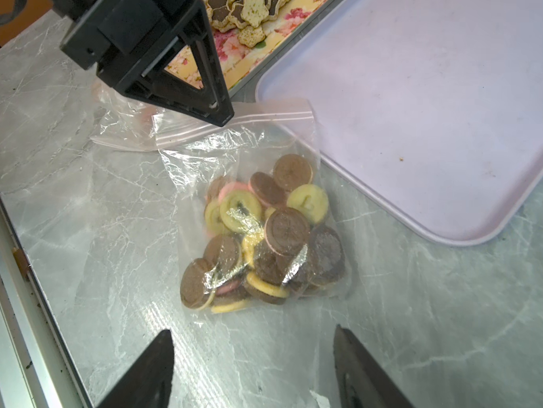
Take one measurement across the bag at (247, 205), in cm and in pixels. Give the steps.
Physical size ≈ 13.4 cm
Endpoints: (175, 216), (327, 193)
Size in pixels = √((327 - 175)² + (216 - 193)²) = 154 px
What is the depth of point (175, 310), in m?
0.209
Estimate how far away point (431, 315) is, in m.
0.173
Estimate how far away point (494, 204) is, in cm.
18.9
